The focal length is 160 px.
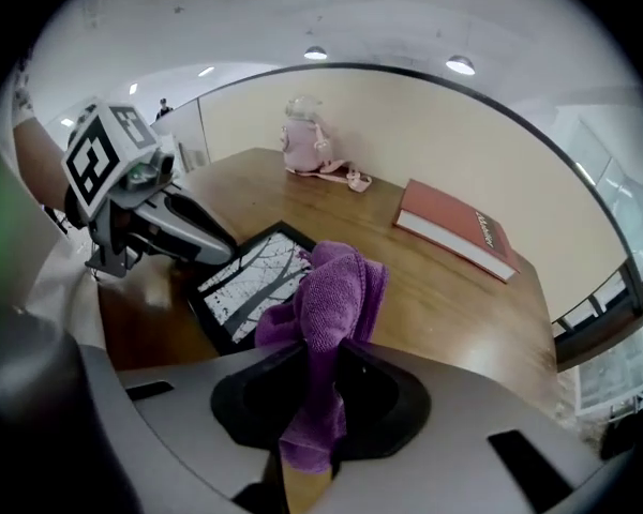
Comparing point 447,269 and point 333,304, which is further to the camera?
point 447,269

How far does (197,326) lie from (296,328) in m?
0.11

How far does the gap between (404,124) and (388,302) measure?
0.38m

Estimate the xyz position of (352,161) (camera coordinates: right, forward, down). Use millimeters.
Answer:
(83, 402, -263)

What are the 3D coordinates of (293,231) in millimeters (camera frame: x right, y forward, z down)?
(-38, 213, -34)

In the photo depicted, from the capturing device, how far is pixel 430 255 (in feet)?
0.72

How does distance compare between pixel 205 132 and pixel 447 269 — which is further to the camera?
pixel 205 132

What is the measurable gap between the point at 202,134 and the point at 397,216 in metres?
1.12

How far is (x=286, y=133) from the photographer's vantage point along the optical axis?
0.30m

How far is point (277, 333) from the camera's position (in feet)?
0.36

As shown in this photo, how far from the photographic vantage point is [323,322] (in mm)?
94

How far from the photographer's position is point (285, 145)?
1.049 ft

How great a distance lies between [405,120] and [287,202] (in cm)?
31.7

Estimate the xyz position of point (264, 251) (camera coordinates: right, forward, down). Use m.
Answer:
(-0.070, 0.191, -0.007)

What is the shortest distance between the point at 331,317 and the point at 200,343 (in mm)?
131

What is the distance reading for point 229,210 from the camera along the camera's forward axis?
0.26m

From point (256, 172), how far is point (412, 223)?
14.82 inches

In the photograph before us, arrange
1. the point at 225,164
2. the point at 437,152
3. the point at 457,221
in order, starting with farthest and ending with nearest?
the point at 225,164
the point at 437,152
the point at 457,221

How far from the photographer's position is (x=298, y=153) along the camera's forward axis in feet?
1.09

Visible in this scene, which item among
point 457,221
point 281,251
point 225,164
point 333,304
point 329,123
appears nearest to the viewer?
point 333,304

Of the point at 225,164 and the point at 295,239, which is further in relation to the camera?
the point at 225,164

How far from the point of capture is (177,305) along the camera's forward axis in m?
0.14

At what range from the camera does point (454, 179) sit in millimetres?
281
